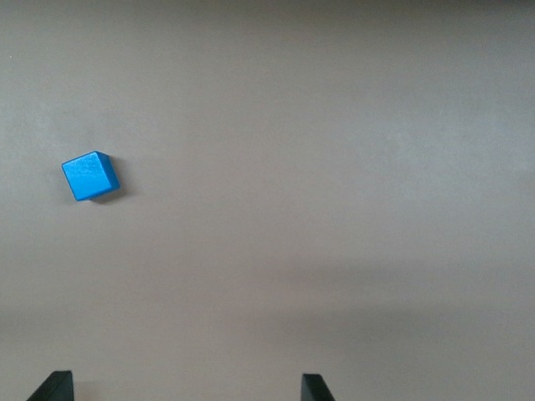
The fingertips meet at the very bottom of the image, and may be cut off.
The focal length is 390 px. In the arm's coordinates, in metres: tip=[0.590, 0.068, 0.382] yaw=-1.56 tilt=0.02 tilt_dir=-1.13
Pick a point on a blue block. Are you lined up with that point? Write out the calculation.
Blue block: pixel (90, 174)
Spot straight below the gripper: (201, 255)
Gap right in the image ~ -0.133 m
Gap up in the image ~ 0.110 m
Image right, in the arm's axes = (cos(yaw), sin(yaw)) = (cos(-1.56), sin(-1.56)) = (0.011, -1.000)
Image up, in the arm's axes = (-sin(yaw), cos(yaw)) = (1.000, 0.011)
Move = gap right * image right + gap up * image up = -0.133 * (0.011, -1.000) + 0.110 * (1.000, 0.011) = (0.109, 0.134) m
Target = tip + move = (0.590, 0.068) + (0.109, 0.134) = (0.699, 0.202) m
Length of the move = sqrt(0.109**2 + 0.134**2) = 0.173 m
Lined up (within 0.02 m)? 0.173 >= 0.02, so no
